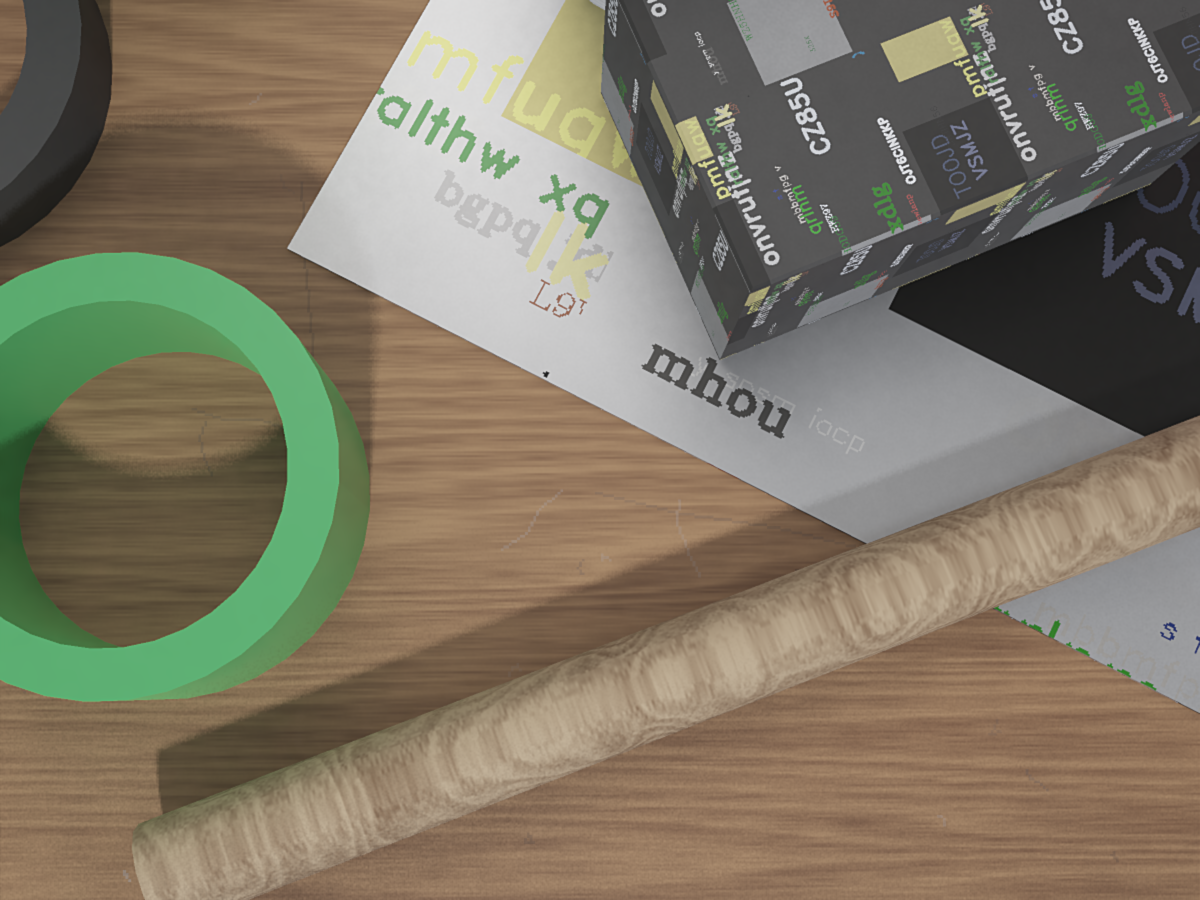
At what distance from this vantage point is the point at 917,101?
30.3cm

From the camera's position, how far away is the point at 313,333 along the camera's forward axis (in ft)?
1.18

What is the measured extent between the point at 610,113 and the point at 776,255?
9.1 centimetres

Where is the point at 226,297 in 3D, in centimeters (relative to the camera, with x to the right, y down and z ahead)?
(-8.2, -3.4, 31.1)

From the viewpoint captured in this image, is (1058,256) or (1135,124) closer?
(1135,124)

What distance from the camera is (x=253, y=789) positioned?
0.32m

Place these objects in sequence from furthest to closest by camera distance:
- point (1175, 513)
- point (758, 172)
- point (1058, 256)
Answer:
point (1058, 256)
point (1175, 513)
point (758, 172)

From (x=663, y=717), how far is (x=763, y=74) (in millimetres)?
144

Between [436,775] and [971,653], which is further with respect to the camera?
[971,653]

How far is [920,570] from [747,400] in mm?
63

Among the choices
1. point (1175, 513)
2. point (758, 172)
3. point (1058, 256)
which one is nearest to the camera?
point (758, 172)

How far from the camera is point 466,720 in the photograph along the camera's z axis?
1.048ft

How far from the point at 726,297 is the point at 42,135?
0.558 ft

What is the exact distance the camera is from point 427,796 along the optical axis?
1.034 ft

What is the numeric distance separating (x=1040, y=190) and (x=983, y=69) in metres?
0.03

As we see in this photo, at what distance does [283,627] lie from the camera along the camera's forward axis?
0.31 meters

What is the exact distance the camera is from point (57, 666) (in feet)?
0.97

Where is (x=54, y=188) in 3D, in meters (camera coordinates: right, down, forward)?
(-0.138, -0.066, 0.357)

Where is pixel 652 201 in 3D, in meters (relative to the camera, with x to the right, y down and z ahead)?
(0.013, -0.063, 0.360)

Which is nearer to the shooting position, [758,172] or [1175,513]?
[758,172]

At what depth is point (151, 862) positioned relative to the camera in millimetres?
311

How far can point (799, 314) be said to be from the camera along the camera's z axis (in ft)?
1.12

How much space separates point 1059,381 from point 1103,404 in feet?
0.04
